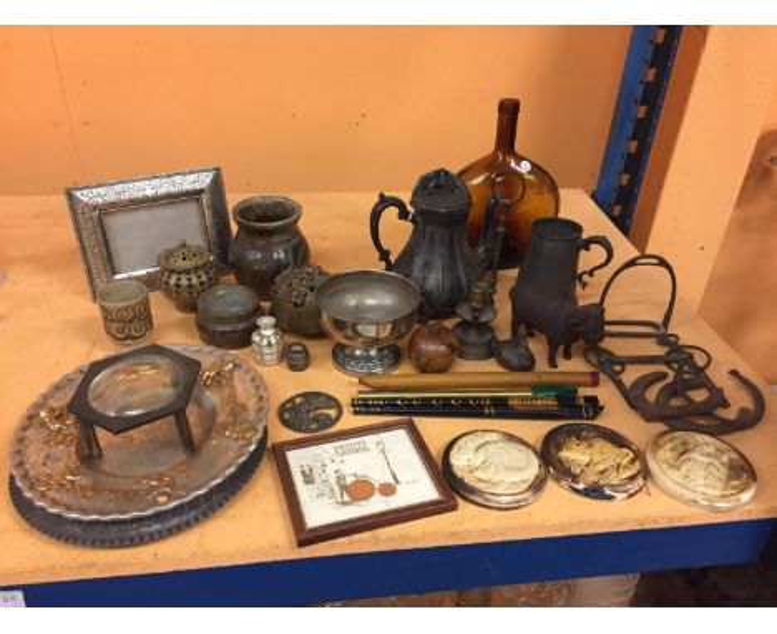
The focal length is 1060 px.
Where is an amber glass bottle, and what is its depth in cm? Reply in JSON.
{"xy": [508, 186], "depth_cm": 162.8}
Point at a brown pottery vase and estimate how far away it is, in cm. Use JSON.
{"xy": [266, 241], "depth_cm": 154.3}
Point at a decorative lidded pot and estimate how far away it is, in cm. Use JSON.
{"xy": [432, 243], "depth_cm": 150.1}
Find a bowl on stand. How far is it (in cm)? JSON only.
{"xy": [367, 317], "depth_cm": 145.0}
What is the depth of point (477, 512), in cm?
124.7
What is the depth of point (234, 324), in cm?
146.6
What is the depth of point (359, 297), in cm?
148.5
